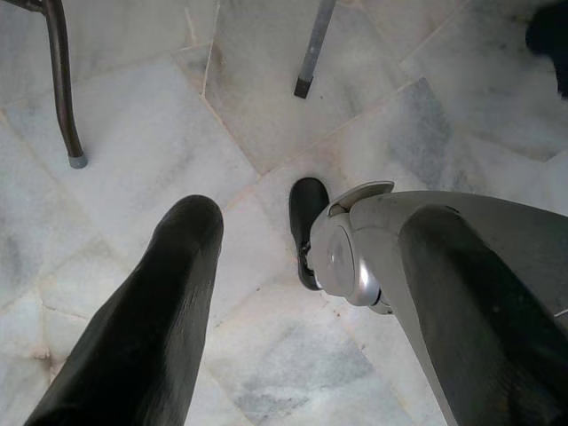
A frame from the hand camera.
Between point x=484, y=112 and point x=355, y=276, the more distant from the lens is point x=484, y=112.
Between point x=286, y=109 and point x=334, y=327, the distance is 375 millimeters.
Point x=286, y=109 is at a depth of 579 millimeters.
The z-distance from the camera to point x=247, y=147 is 582 millimeters.
